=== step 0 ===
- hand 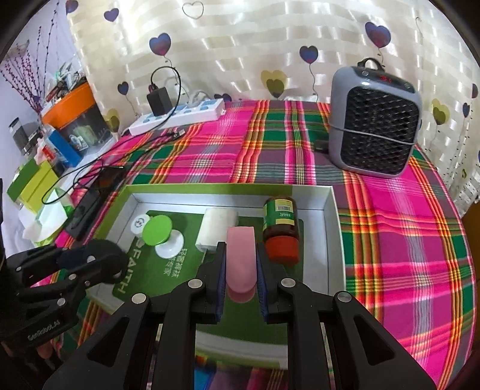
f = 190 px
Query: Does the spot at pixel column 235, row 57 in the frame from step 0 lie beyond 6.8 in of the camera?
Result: Yep.
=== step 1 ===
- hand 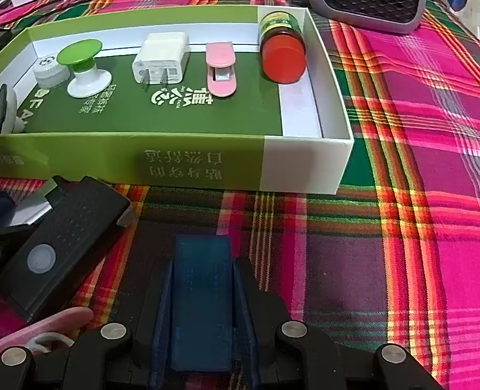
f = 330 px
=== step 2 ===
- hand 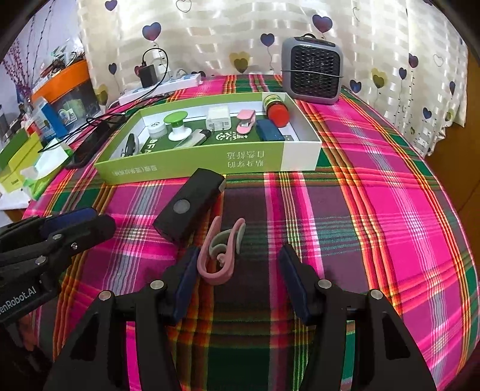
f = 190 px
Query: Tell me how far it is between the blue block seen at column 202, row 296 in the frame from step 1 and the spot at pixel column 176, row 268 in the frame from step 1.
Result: Approximately 0.6 in.
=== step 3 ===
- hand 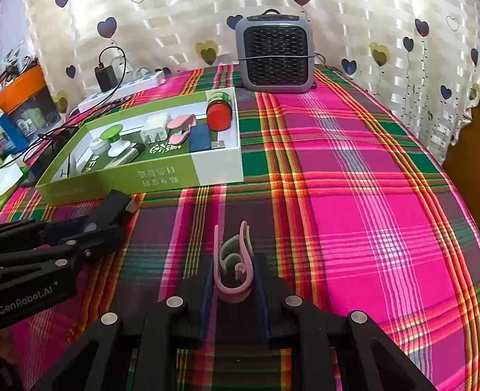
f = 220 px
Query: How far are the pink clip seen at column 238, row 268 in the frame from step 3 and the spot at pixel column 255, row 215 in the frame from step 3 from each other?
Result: Approximately 2.1 in.
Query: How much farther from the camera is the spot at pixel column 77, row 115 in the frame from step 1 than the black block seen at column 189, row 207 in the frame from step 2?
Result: 2.3 in.
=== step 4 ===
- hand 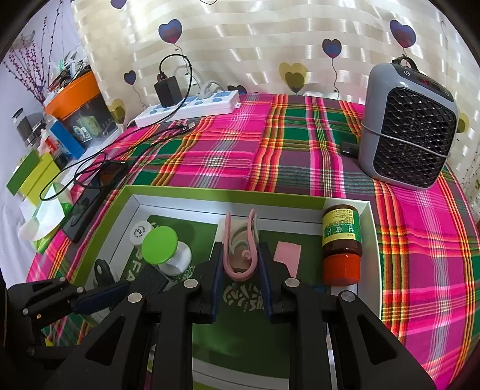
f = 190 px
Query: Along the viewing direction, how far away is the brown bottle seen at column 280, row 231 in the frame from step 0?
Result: Approximately 5.4 in.
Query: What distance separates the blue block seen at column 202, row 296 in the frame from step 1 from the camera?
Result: Approximately 4.3 in.
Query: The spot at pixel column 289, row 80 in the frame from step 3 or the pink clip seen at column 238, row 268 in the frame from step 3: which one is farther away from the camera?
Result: The spot at pixel column 289, row 80 in the frame from step 3.
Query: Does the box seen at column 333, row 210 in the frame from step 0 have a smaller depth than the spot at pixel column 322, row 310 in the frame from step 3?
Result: Nope.
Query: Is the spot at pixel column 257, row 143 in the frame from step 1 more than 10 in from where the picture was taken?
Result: Nope.
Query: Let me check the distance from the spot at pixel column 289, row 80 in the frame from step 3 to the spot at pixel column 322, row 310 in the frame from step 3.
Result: Approximately 12.0 in.
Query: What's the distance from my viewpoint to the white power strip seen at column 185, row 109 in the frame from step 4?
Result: Approximately 13.1 in.
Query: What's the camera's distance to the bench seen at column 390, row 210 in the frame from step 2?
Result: Approximately 5.4 in.
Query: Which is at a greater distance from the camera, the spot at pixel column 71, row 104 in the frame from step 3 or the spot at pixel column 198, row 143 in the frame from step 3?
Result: The spot at pixel column 71, row 104 in the frame from step 3.
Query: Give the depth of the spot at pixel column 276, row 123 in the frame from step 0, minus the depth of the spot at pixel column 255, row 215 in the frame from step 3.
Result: 6.1 in.
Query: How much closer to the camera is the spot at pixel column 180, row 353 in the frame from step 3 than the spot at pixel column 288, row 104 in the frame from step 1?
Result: 3.9 in.
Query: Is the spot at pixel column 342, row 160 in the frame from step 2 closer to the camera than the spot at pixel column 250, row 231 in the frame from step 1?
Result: Nope.
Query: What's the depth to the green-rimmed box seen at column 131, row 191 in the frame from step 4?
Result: Approximately 7.3 in.
